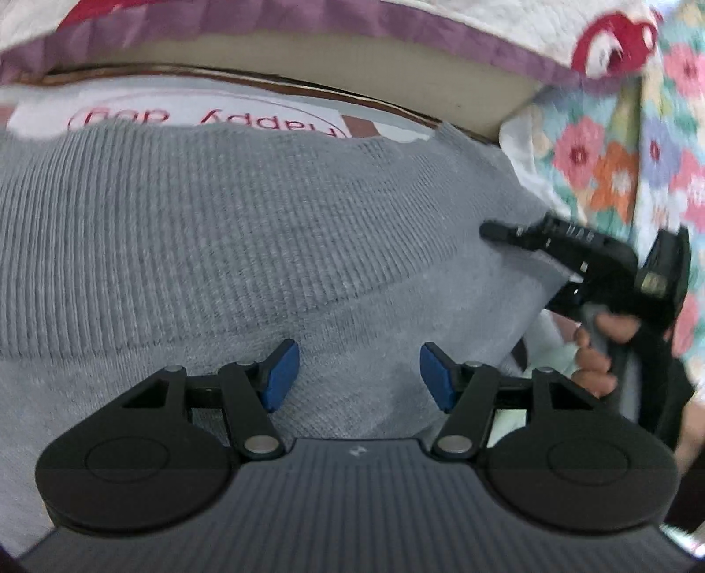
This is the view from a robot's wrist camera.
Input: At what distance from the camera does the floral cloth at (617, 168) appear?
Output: 51.9 centimeters
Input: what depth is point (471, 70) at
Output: 39.5 centimeters
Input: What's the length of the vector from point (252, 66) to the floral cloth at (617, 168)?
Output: 71.6 centimeters
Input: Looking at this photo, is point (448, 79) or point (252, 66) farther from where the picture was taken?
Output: Point (448, 79)
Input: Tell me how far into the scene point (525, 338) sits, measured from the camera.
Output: 28.3 centimeters
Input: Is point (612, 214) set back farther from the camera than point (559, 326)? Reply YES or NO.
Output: YES
